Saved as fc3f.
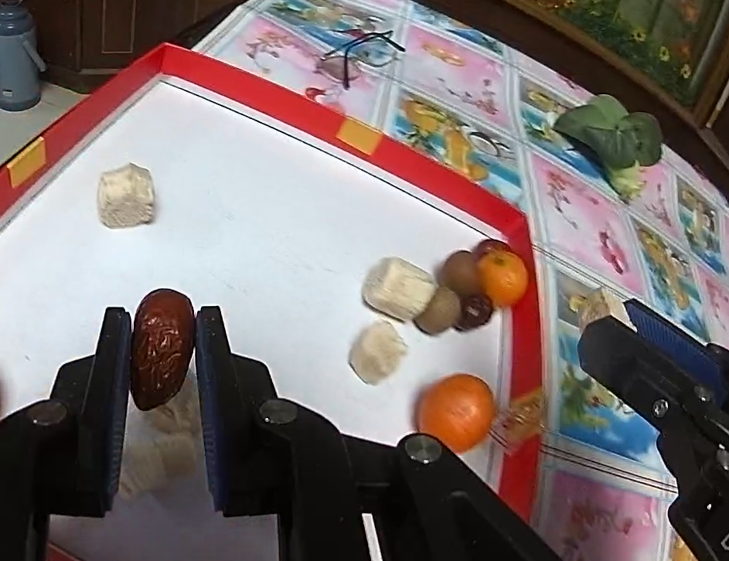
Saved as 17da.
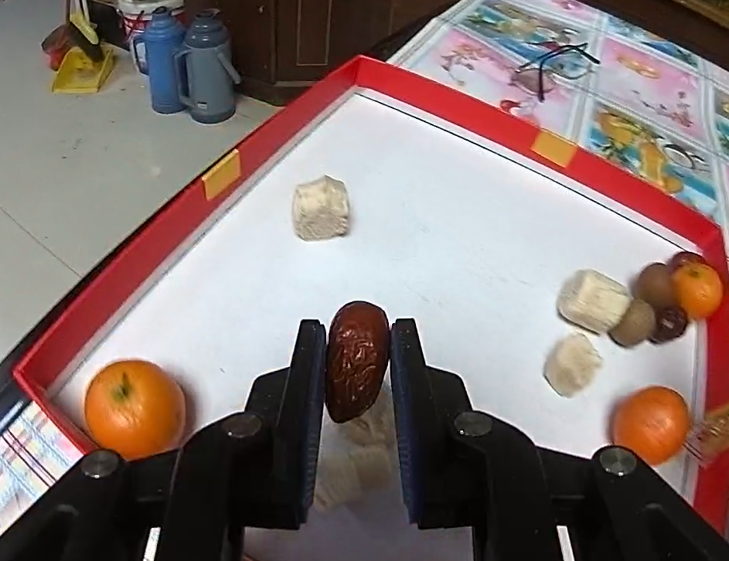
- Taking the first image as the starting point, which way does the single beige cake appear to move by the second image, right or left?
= right
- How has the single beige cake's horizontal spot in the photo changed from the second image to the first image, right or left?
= left
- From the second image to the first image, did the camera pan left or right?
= right
